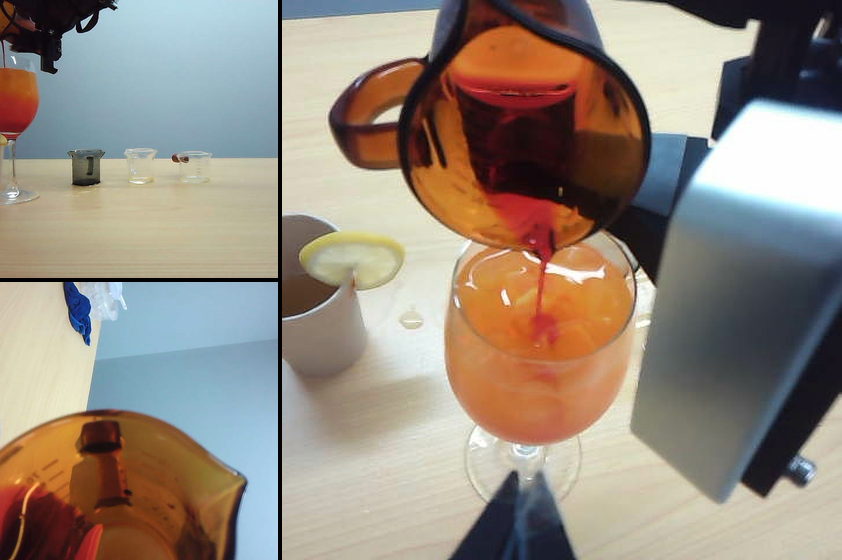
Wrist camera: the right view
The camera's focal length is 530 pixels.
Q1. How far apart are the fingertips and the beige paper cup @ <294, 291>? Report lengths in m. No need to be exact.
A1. The beige paper cup @ <294, 291> is 0.31 m away.

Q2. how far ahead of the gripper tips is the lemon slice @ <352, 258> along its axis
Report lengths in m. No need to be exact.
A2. 0.20 m from the fingertips.

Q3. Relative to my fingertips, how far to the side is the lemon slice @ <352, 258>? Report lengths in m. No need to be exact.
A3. I'd say 0.12 m to the left.

